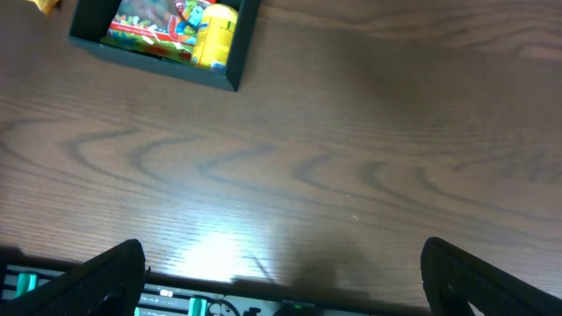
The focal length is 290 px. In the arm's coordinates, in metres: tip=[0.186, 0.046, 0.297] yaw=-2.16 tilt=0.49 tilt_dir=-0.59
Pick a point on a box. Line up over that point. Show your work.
Box: pixel (94, 13)
Going straight down, the gripper lands at: (279, 194)
Gap right in the image ≈ -0.248 m
Gap up in the image ≈ 0.241 m
Image right, in the arm's axes = (cos(yaw), sin(yaw)) = (cos(-2.16), sin(-2.16)) = (-0.556, -0.831)
Image up, in the arm's axes = (-sin(yaw), cos(yaw)) = (0.831, -0.556)
Move = gap right × image right + gap up × image up = -0.248 × (-0.556, -0.831) + 0.241 × (0.831, -0.556) = (0.338, 0.072) m
New position = tip + move = (0.186, 0.046) + (0.338, 0.072) = (0.524, 0.118) m
Length of the move = √(0.338² + 0.072²) = 0.346 m
Lined up before the move (within 0.02 m)? 0.346 ≥ 0.02, so no
